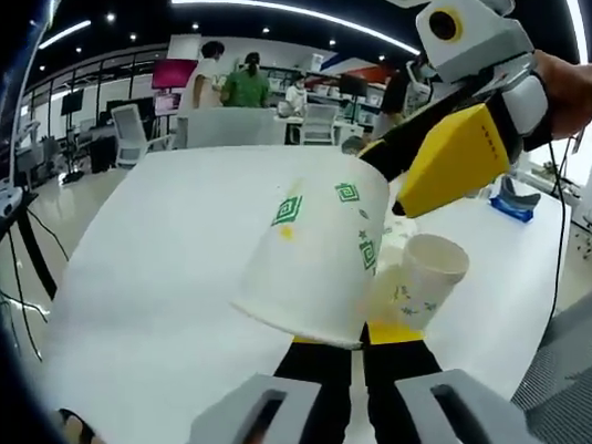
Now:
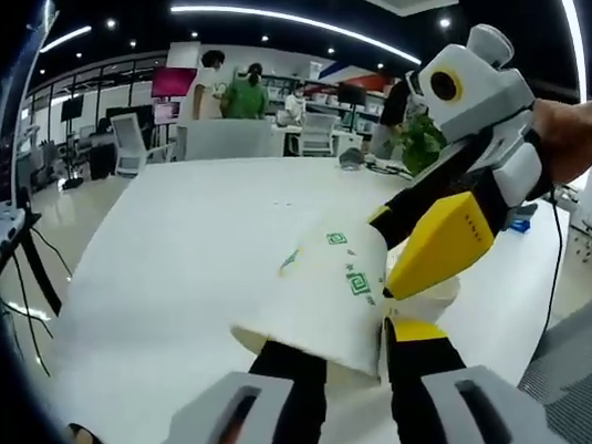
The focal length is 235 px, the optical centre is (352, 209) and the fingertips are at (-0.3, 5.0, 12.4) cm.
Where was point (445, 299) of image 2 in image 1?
[454, 274]
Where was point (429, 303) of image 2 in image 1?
[438, 278]
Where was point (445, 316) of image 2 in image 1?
[453, 295]
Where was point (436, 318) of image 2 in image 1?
[444, 297]
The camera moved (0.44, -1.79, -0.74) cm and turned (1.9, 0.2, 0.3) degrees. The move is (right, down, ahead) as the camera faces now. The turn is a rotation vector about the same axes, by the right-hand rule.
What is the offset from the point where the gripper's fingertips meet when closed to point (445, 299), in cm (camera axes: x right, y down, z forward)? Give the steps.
In image 1: (454, 274)
Lens distortion: too large to triangulate
Estimated depth ≈ 20.4 cm
Right of the camera ≈ 9.0 cm
Down from the camera ≈ 8.8 cm
Offset = (right, down, depth) − fingertips = (9.0, 8.8, 20.4) − (-0.3, 5.0, 12.4) = (9.3, 3.8, 8.0) cm
Is that point where the fingertips would close? no
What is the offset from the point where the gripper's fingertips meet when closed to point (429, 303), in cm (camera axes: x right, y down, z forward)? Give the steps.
In image 1: (438, 278)
Lens distortion: too large to triangulate
Estimated depth ≈ 20.7 cm
Right of the camera ≈ 7.5 cm
Down from the camera ≈ 9.3 cm
Offset = (right, down, depth) − fingertips = (7.5, 9.3, 20.7) − (-0.3, 5.0, 12.4) = (7.8, 4.3, 8.3) cm
Is that point where the fingertips would close? no
